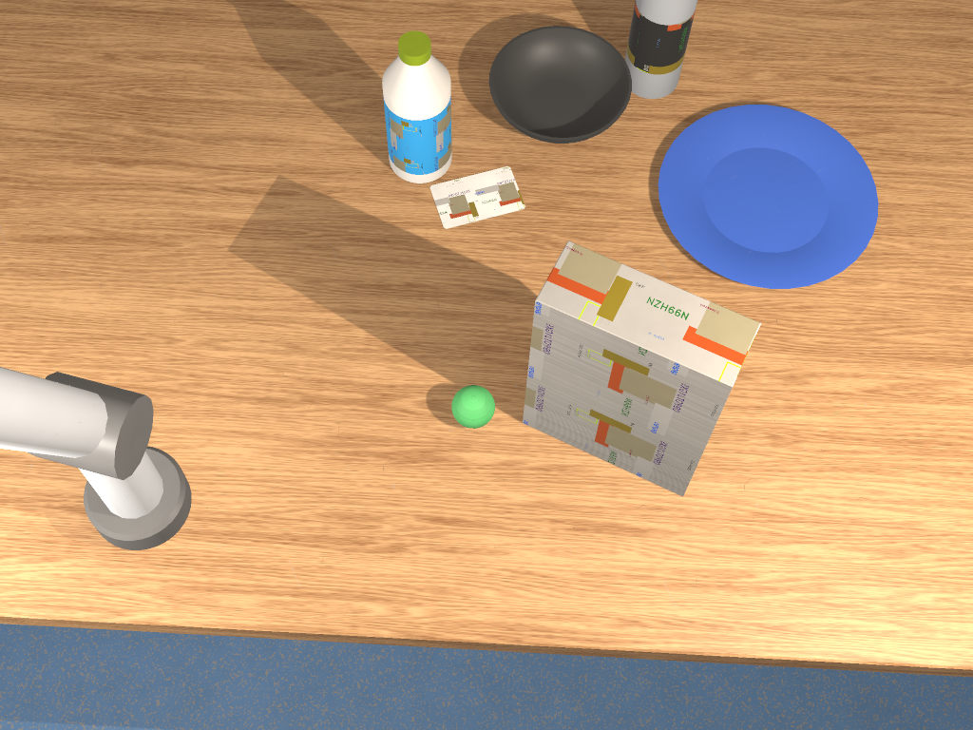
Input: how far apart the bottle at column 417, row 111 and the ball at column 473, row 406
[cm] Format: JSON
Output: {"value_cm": 28.3}
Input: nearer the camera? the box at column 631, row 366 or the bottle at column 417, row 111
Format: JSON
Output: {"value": "box"}
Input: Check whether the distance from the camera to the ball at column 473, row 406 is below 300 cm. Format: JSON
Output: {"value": true}
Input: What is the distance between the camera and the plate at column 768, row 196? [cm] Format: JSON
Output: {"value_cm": 128.6}
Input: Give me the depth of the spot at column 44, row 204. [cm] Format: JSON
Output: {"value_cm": 127.2}
